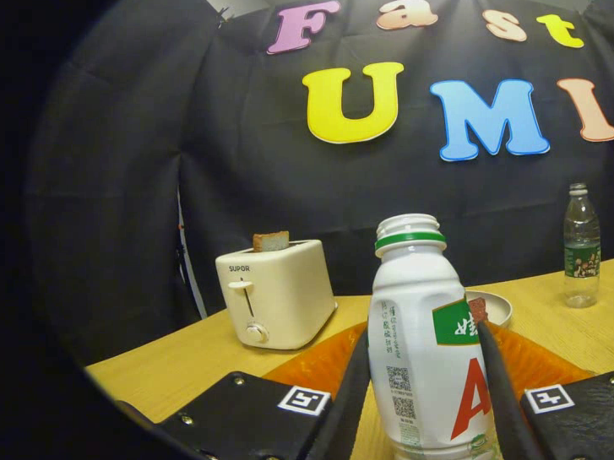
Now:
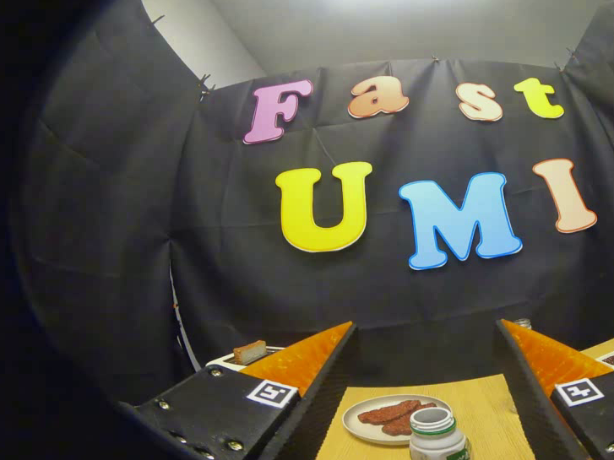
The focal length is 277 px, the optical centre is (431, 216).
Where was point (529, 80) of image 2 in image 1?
[550, 16]
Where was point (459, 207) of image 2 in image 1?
[490, 105]
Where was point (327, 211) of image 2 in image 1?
[356, 104]
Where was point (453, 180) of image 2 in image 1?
[483, 84]
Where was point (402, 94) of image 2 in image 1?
[431, 12]
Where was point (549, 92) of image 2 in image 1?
[569, 27]
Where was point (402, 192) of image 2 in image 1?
[433, 88]
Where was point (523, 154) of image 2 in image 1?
[547, 70]
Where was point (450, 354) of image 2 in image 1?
[480, 253]
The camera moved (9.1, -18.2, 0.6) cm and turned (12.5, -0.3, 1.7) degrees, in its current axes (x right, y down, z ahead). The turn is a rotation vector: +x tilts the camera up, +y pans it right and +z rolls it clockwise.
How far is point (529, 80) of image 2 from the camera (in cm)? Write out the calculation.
Match in image 1: (550, 16)
Lens distortion: too large to triangulate
Estimated depth: about 110.7 cm
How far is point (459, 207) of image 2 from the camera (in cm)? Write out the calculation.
Match in image 1: (490, 105)
Lens distortion: too large to triangulate
Estimated depth: about 84.4 cm
